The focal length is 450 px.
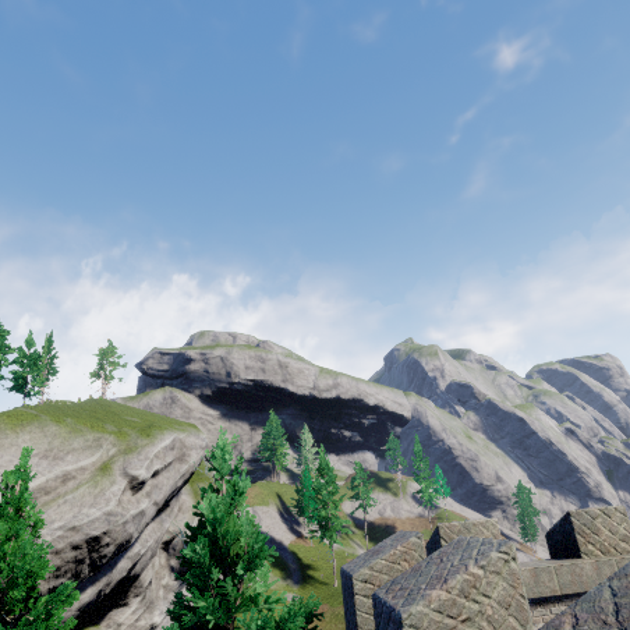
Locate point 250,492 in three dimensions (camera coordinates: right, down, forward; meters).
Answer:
(-9.91, 27.45, 65.60)

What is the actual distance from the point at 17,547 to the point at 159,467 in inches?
1257

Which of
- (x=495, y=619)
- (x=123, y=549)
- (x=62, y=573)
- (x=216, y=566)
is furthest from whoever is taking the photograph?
(x=123, y=549)

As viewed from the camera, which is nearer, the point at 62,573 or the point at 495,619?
the point at 495,619

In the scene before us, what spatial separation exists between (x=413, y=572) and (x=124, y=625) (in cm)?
4791

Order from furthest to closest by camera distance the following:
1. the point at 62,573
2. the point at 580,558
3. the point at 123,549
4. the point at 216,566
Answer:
the point at 123,549
the point at 62,573
the point at 580,558
the point at 216,566

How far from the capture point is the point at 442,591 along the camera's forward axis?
13.0 feet

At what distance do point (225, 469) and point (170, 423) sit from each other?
44.7 meters

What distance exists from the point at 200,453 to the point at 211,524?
42650 mm

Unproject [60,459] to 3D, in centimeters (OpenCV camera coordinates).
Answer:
(-2069, 1196, 3513)

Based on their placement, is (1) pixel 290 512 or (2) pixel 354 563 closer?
(2) pixel 354 563

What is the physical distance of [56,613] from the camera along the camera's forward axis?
9779mm

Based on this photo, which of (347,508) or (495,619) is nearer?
(495,619)

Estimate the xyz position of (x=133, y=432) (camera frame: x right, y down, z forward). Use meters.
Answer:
(-17.49, 11.60, 41.78)

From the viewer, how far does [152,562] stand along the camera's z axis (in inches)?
1687

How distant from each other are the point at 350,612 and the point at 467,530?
3.76 meters

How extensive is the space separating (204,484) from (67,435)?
69.1 feet

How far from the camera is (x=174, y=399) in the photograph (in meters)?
77.9

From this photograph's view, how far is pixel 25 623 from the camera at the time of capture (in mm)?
9327

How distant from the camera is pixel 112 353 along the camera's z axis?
238 feet

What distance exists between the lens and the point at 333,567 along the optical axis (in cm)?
5208

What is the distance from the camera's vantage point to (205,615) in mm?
7293

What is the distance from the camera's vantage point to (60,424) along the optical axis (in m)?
38.6
